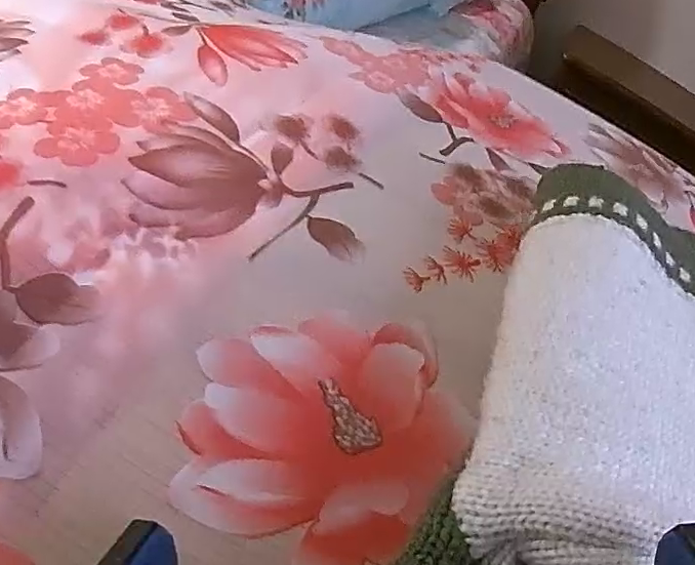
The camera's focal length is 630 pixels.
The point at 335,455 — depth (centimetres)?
14.8 cm

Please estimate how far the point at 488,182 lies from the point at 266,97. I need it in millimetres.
99 mm

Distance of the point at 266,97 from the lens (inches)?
9.7 in

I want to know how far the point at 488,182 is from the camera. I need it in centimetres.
26.2 cm

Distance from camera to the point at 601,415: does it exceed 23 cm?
nope

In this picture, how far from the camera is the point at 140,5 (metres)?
0.283 m

